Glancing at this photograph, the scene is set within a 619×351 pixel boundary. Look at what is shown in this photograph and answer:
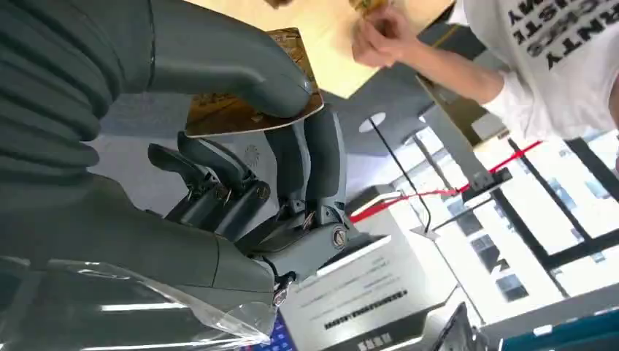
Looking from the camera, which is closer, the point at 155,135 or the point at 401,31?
the point at 401,31

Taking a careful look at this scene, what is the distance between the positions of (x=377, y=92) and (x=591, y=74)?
1.980 m

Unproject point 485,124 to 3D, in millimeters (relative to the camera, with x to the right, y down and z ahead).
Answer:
(1220, -369, 2192)

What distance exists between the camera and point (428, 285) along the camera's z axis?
380.3 cm

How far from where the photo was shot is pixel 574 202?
3.584 m

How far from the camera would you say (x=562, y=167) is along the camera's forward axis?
3677 mm

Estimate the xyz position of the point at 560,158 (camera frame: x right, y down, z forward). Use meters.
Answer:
(2.959, -0.228, 3.702)

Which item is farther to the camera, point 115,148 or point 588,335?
point 588,335

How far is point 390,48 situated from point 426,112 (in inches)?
118.37

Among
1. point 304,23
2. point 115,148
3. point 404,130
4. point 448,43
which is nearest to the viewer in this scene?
point 304,23

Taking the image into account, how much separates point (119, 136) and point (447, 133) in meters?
2.761

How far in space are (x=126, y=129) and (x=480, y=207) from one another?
412.4 centimetres

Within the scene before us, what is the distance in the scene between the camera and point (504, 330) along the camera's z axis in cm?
347.6

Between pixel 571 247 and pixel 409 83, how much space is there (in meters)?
2.852

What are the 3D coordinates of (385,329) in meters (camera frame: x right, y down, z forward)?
(0.963, 1.935, 4.009)

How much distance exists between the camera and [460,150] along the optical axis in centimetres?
300.1

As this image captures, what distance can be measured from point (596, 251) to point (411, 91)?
2.849 m

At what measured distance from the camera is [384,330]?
401.9 cm

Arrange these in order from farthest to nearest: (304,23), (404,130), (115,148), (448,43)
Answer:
(404,130) > (448,43) > (115,148) > (304,23)

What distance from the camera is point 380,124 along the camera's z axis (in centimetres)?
305.0

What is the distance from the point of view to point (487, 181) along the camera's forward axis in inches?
113.43

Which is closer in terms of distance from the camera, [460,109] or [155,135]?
[155,135]

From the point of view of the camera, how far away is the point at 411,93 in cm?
278.3
